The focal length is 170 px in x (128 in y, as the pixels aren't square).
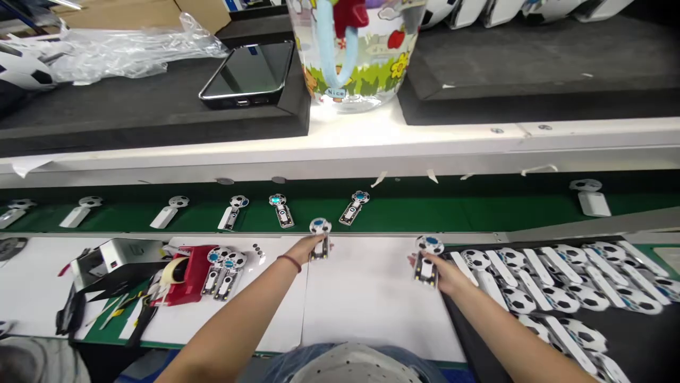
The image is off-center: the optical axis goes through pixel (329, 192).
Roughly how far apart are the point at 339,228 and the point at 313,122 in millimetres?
605

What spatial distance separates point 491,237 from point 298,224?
2.212 ft

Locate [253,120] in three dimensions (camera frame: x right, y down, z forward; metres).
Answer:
(-0.055, -0.069, 0.121)

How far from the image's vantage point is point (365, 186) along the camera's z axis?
25.21 inches

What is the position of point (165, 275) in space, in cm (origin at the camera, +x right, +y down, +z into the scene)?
(-45.8, 31.0, 46.6)

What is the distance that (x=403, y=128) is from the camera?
0.438 ft

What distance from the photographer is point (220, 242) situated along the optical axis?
1.982ft

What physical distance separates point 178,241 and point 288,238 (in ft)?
1.420

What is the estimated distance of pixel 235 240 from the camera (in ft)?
1.991

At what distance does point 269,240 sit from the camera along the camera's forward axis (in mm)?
599

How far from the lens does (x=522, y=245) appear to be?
516mm

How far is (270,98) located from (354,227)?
0.580 meters

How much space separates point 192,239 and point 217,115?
0.735m

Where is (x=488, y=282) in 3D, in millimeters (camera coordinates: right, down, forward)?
(417, 313, 435)

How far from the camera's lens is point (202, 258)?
0.528 meters

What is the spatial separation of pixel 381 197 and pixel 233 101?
57.3 cm

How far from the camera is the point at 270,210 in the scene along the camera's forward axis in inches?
27.35

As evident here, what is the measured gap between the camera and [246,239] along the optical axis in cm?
60.6
